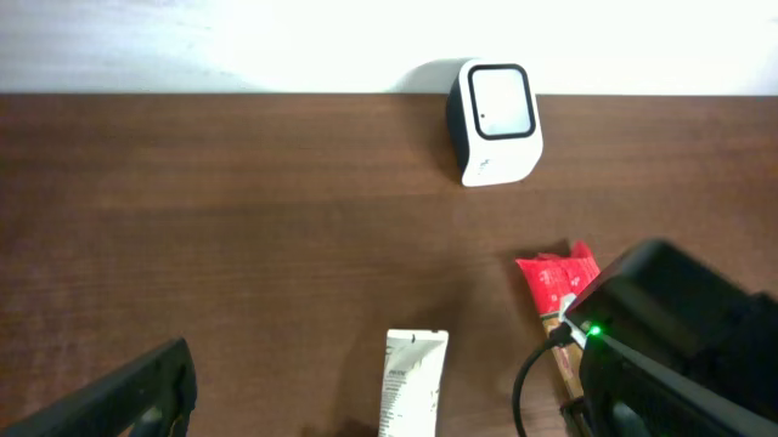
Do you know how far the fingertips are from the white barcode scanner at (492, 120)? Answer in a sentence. Distance is 392 millimeters.
